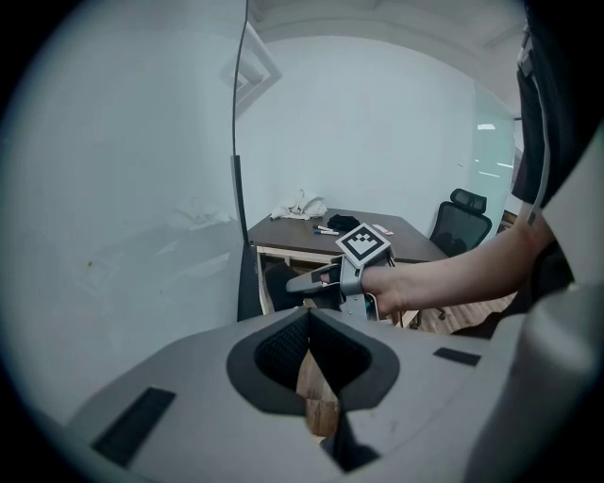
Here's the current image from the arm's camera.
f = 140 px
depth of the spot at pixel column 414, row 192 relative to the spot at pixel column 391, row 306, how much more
With the spot at pixel column 391, row 306 set to zero depth, the spot at pixel column 414, row 192 sits at 904 mm.

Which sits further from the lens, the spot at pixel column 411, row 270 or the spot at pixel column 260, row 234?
Of the spot at pixel column 260, row 234 and the spot at pixel column 411, row 270, the one with the larger depth is the spot at pixel column 260, row 234.

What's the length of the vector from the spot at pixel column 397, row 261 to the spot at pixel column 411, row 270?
Measured point to point, the spot at pixel column 397, row 261 and the spot at pixel column 411, row 270 are 519 mm apart.

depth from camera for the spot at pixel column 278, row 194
In this image, the depth of the spot at pixel column 278, row 194 is roughly 1356 mm.

